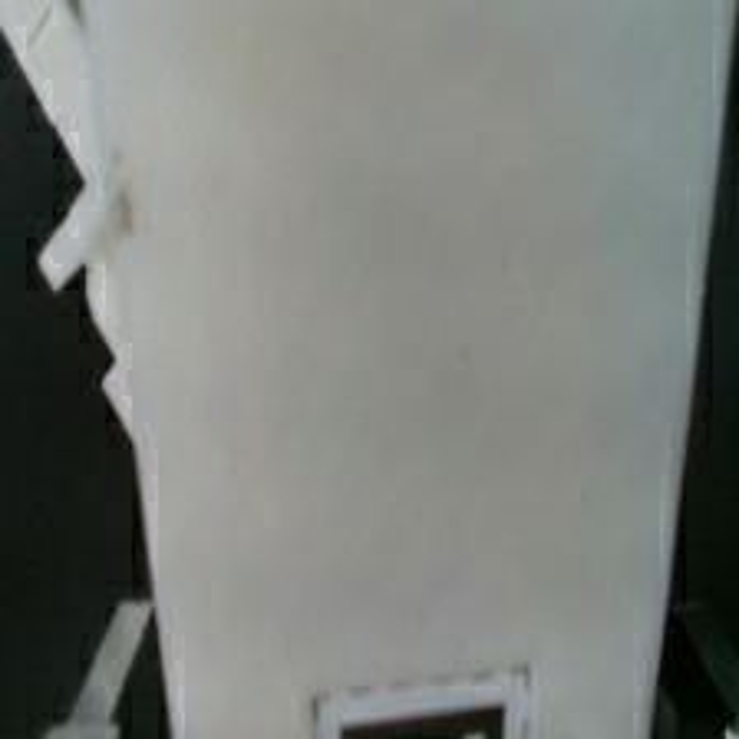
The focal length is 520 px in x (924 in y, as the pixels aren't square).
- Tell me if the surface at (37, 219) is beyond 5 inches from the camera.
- yes
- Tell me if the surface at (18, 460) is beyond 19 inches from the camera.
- no
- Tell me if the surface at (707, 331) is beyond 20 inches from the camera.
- no
